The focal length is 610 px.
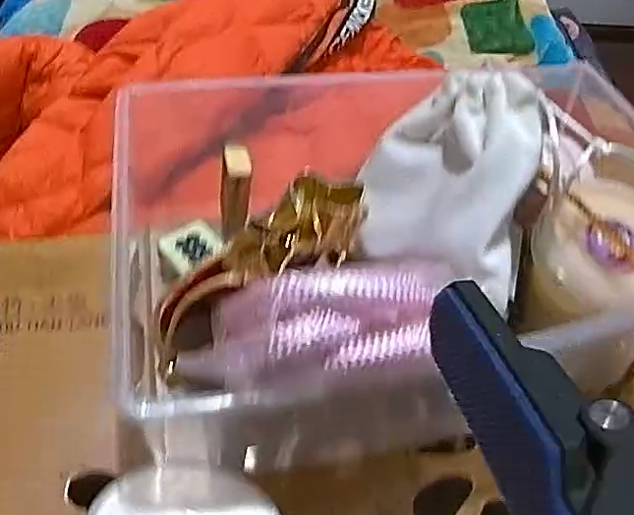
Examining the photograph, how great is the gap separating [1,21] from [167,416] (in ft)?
3.050

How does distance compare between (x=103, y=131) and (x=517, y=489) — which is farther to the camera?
(x=103, y=131)

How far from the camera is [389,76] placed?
278 millimetres

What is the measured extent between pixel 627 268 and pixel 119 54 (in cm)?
35.8

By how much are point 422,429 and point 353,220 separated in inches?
3.27

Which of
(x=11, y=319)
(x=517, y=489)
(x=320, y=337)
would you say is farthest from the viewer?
(x=11, y=319)

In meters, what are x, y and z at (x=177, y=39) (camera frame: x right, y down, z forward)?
(-0.091, -0.142, 0.370)

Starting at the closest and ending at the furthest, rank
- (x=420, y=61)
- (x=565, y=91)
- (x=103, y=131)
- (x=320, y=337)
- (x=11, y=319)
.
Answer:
(x=320, y=337)
(x=11, y=319)
(x=565, y=91)
(x=103, y=131)
(x=420, y=61)

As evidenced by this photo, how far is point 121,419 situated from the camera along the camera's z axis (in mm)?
226

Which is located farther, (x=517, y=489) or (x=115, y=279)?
(x=115, y=279)

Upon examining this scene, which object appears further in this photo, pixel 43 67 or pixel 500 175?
pixel 43 67

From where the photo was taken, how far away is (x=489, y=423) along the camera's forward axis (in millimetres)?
93

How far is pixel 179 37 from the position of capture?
37.2cm

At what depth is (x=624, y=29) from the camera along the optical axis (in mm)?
2207

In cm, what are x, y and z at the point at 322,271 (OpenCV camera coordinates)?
(0.2, 0.4, 16.2)

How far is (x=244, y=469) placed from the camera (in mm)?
213

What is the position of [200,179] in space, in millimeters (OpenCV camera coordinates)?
(-57, -38, 289)

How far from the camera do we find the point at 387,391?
174mm

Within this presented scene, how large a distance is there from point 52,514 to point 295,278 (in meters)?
0.132

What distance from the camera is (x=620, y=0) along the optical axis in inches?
83.27

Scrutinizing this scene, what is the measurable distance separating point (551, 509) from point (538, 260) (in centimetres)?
16.7

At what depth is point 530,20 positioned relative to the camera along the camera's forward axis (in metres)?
0.771

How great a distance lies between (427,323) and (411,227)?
0.072 meters
